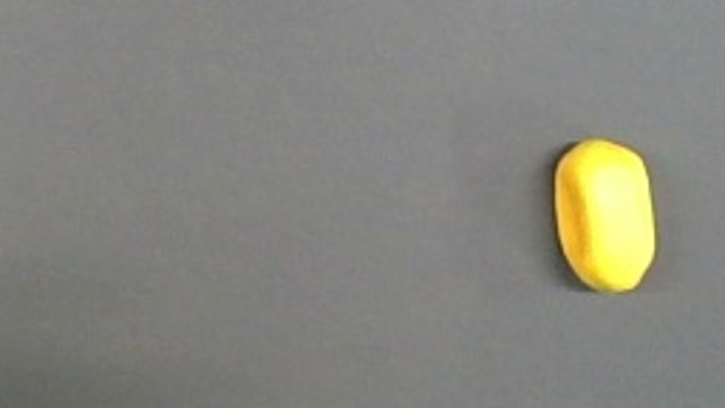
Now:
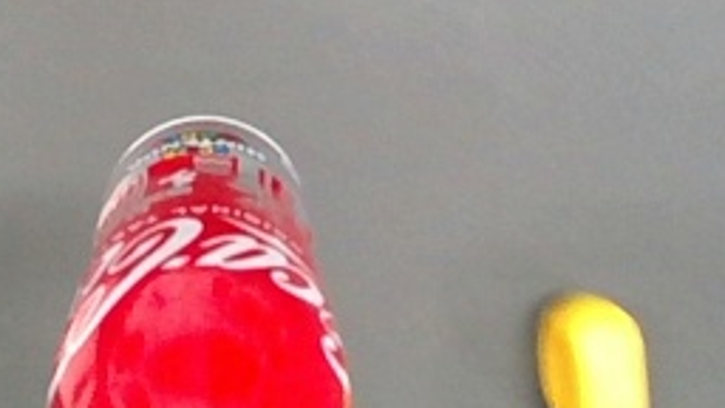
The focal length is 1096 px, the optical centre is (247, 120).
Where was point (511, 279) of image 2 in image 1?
[522, 124]
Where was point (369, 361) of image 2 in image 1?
[382, 205]
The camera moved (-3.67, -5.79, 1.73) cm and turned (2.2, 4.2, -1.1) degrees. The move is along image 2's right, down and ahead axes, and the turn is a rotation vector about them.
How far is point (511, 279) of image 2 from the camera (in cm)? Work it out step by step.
In image 1: (522, 124)
Lens distortion: small
Corrected for the turn = (522, 124) rotated by (-2.2, -4.2, 1.1) degrees = (438, 170)
Parallax in y = 170 - 279 = -109 px
Pixels from centre = 170 - 120 = 50 px
Depth = (focal length * move down - pixels from centre * move ahead) / parallax = (1096 * (-5.79) - 50 * 1.73) / (-109) = (-6345.84 - 86.5) / (-109) = -6432.34 / (-109) = 59.0 cm
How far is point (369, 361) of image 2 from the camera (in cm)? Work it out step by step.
In image 1: (382, 205)
Lens distortion: small
Corrected for the turn = (382, 205) rotated by (-2.2, -4.2, 1.1) degrees = (299, 249)
Parallax in y = 249 - 361 = -112 px
Pixels from centre = 249 - 120 = 129 px
Depth = (focal length * move down - pixels from centre * move ahead) / parallax = (1096 * (-5.79) - 129 * 1.73) / (-112) = (-6345.84 - 223.17) / (-112) = -6569.01 / (-112) = 58.7 cm
